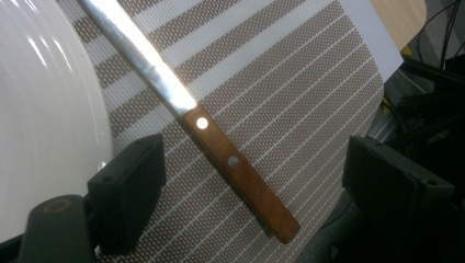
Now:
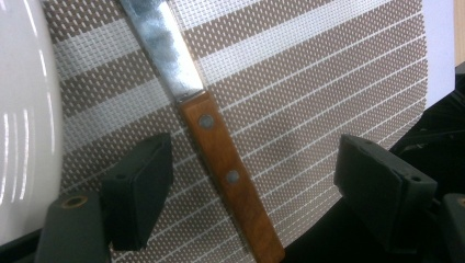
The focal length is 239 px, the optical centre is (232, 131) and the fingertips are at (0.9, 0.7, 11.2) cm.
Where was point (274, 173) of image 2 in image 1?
[270, 158]
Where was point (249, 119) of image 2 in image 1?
[236, 119]
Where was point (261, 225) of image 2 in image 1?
[269, 199]
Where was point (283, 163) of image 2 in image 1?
[274, 148]
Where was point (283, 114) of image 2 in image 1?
[262, 110]
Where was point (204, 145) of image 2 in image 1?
[206, 142]
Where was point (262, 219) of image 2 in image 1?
[269, 194]
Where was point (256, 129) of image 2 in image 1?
[243, 125]
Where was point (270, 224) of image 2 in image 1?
[277, 200]
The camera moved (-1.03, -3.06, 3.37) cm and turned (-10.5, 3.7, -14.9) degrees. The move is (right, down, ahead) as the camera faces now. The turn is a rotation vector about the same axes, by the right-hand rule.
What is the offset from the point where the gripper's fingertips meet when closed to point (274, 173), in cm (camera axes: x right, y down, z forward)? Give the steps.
Match in image 1: (270, 158)
Lens distortion: small
With the camera's turn undone = (270, 158) rotated by (10.5, -3.7, 14.9) degrees = (252, 121)
Parallax in y = 121 - 173 = -52 px
Pixels from centre = 121 - 131 = -10 px
Depth = (focal length · move down - pixels from centre · move ahead) / parallax = (239 · (-3.06) - (-10) · 3.37) / (-52) = (-731.34 - (-33.7)) / (-52) = -697.64 / (-52) = 13.4 cm
Right of the camera = (x - centre x) · depth / focal length = (274 - 232) · 13.4 / 239 = 2.4 cm
Down from the camera = (y - centre y) · depth / focal length = (173 - 131) · 13.4 / 239 = 2.4 cm
From the fingertips = (right, down, depth) - fingertips = (2.4, 2.4, 13.4) - (0.9, 0.7, 11.2) = (1.5, 1.7, 2.2) cm
Between the fingers? no
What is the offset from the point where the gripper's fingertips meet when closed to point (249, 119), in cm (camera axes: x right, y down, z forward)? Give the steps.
Match in image 1: (236, 119)
Lens distortion: small
With the camera's turn undone = (236, 119) rotated by (10.5, -3.7, 14.9) degrees = (229, 74)
Parallax in y = 74 - 119 = -45 px
Pixels from centre = 74 - 131 = -57 px
Depth = (focal length · move down - pixels from centre · move ahead) / parallax = (239 · (-3.06) - (-57) · 3.37) / (-45) = (-731.34 - (-192.09)) / (-45) = -539.25 / (-45) = 12.0 cm
Right of the camera = (x - centre x) · depth / focal length = (249 - 232) · 12.0 / 239 = 0.9 cm
Down from the camera = (y - centre y) · depth / focal length = (119 - 131) · 12.0 / 239 = -0.6 cm
From the fingertips = (right, down, depth) - fingertips = (0.9, -0.6, 12.0) - (0.9, 0.7, 11.2) = (0.0, -1.3, 0.8) cm
Between the fingers? maybe
